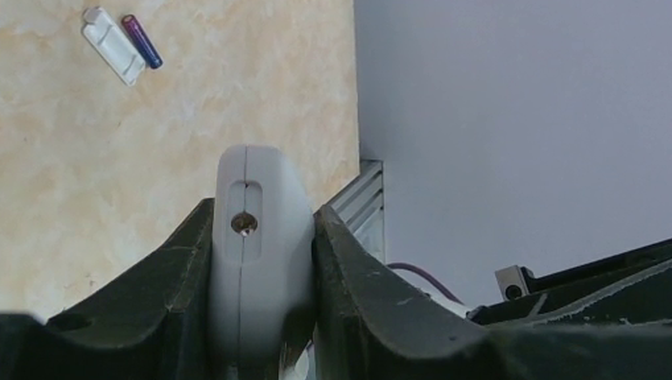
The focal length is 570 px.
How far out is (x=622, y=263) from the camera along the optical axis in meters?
0.209

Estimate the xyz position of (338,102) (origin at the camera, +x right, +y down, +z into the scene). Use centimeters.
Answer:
(0.1, -11.0, 71.3)

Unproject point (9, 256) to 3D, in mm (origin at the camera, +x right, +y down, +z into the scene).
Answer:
(-191, 40, 316)

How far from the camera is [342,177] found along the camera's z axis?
2.471 ft

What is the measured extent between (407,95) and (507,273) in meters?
0.599

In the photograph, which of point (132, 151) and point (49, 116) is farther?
point (132, 151)

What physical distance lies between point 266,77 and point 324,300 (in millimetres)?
468

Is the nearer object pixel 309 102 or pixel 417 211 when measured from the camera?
pixel 309 102

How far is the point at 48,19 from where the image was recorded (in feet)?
1.034

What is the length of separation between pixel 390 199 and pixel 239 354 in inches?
30.84

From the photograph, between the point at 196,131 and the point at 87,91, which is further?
the point at 196,131

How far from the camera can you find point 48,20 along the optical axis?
315 millimetres

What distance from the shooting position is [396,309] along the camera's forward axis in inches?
3.29

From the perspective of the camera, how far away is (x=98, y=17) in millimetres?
349

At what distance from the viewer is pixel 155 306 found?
80 mm

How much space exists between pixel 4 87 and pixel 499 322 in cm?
27.7

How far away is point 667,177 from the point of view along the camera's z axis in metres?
0.717

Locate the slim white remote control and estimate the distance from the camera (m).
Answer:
(263,264), 0.107 m

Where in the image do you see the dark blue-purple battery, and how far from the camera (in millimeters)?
(140, 41), 383 millimeters
